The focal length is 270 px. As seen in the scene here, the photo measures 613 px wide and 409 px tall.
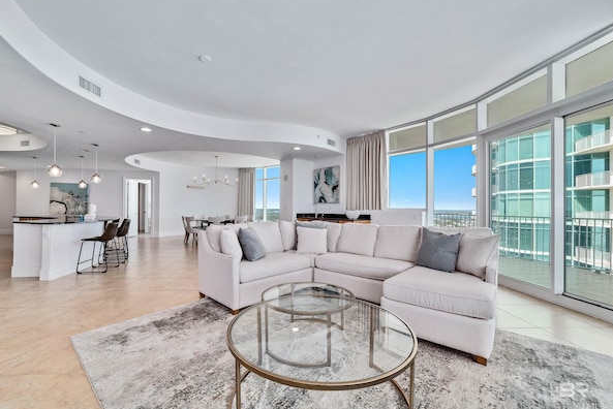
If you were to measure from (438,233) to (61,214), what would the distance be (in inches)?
441

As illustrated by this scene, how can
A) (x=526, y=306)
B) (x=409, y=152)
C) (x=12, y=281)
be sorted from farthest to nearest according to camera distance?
(x=409, y=152)
(x=12, y=281)
(x=526, y=306)

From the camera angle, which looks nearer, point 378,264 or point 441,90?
point 378,264

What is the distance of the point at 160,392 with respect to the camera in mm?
1544

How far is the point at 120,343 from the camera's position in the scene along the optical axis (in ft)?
6.91

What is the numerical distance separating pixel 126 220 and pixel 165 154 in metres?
3.20

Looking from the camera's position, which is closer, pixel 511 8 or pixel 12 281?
pixel 511 8

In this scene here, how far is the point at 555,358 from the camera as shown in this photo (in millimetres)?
2005

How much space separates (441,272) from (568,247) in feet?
6.23

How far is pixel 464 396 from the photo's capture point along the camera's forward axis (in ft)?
5.22

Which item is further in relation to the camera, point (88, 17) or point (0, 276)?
point (0, 276)

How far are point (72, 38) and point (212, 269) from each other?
272 centimetres

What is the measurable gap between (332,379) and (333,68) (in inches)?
128

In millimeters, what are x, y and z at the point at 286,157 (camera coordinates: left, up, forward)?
(536, 1247, 7206)

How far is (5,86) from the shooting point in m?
2.88

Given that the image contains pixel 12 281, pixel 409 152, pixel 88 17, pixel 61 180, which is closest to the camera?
pixel 88 17

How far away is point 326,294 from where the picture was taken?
7.69 feet

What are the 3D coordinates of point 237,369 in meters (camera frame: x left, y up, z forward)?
(0.32, -0.76, 1.23)

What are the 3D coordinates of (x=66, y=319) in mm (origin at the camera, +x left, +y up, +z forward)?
(2337, -1123, 2545)

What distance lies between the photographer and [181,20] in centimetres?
245

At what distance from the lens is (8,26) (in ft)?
7.00

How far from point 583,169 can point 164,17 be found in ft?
15.3

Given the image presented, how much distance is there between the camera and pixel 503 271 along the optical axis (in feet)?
13.2
